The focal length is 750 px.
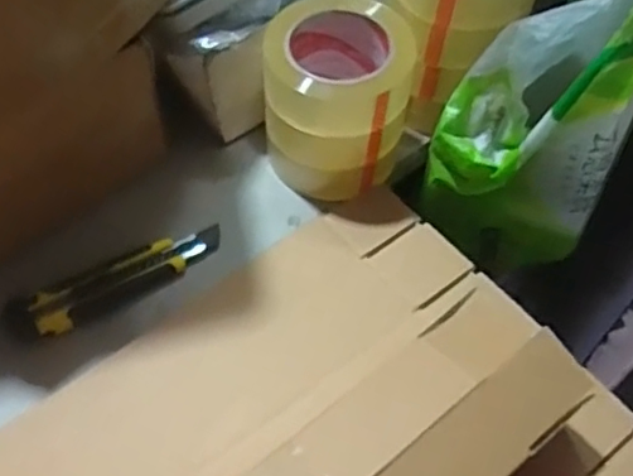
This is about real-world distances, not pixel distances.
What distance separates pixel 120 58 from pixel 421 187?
0.949 feet

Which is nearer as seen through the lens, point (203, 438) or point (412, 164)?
point (203, 438)

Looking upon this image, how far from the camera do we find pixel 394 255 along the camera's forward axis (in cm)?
59.8

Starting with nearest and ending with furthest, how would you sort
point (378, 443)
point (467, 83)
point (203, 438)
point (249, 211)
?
1. point (378, 443)
2. point (203, 438)
3. point (467, 83)
4. point (249, 211)

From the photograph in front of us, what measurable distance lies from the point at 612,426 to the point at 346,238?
0.237 m

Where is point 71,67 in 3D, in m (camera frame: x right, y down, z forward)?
(-0.163, -0.113, 0.491)

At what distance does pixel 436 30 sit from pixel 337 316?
23.2 centimetres

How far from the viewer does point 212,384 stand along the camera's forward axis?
530mm

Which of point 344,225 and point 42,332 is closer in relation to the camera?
point 42,332

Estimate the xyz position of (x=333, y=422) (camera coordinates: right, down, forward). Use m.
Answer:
(0.010, 0.113, 0.457)

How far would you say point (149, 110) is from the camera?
583mm

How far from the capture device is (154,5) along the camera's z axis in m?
0.554

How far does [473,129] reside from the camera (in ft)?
1.927

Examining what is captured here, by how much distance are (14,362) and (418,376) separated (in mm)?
296

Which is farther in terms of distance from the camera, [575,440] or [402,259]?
[402,259]

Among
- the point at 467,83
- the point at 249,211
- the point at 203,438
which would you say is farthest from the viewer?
the point at 249,211

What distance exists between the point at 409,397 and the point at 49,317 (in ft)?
0.891

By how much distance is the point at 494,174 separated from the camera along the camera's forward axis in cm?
57.1

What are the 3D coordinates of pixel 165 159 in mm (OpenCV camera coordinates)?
(-129, -67, 635)

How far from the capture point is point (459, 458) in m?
0.434

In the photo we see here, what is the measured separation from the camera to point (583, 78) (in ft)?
1.724

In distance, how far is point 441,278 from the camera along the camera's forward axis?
588 millimetres

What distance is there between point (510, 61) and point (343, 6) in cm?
13.2
